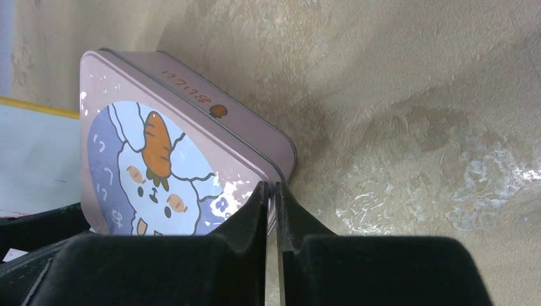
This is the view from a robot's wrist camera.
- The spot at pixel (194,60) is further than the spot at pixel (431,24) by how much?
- I'd say 9.9 cm.
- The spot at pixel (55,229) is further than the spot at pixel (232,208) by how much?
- I'd say 11.4 cm.
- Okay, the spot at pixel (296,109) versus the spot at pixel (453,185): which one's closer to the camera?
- It looks like the spot at pixel (453,185) is nearer.
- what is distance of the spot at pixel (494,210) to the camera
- 14.4 cm from the camera.
